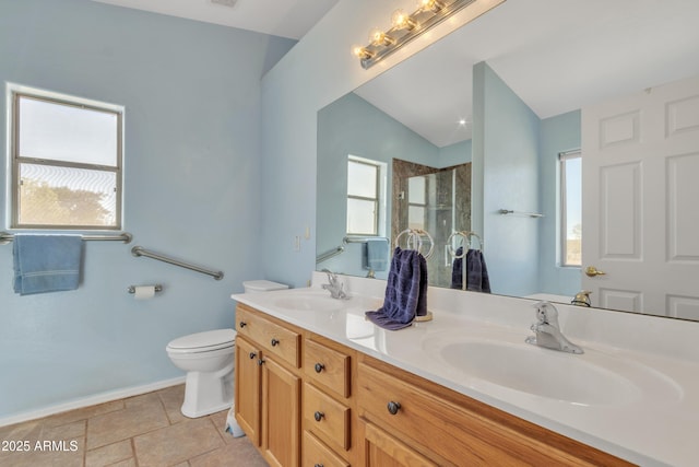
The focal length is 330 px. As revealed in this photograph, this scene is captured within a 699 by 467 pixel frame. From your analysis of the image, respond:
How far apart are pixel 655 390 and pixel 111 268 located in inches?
111

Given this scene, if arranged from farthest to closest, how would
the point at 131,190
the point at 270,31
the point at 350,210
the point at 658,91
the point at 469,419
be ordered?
the point at 270,31
the point at 131,190
the point at 350,210
the point at 658,91
the point at 469,419

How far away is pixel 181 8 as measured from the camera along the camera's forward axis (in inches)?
96.0

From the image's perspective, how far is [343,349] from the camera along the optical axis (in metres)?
1.05

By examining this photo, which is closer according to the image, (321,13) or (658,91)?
(658,91)

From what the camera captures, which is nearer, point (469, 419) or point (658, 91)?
point (469, 419)

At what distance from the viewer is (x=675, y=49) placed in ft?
2.69

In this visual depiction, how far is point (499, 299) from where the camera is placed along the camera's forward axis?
1.15 metres

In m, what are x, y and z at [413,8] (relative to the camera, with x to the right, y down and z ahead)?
(0.29, -1.01, 1.49)

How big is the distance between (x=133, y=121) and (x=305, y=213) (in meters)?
1.43

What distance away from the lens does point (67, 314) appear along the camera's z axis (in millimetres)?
2178

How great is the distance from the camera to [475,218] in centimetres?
127

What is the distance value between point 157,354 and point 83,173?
4.58 feet

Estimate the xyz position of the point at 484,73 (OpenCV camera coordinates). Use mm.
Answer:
(505, -597, 1242)

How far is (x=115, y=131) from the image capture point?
94.3 inches

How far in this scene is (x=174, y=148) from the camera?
255cm

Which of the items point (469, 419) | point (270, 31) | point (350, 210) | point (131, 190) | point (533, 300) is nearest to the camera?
point (469, 419)

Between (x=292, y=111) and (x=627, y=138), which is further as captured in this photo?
(x=292, y=111)

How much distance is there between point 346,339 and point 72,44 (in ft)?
8.74

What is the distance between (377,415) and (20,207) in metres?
2.54

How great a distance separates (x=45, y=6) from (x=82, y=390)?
2499mm

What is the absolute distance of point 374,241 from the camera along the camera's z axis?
5.83 ft

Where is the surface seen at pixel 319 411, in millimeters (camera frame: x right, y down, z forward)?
(-102, 604, 1126)
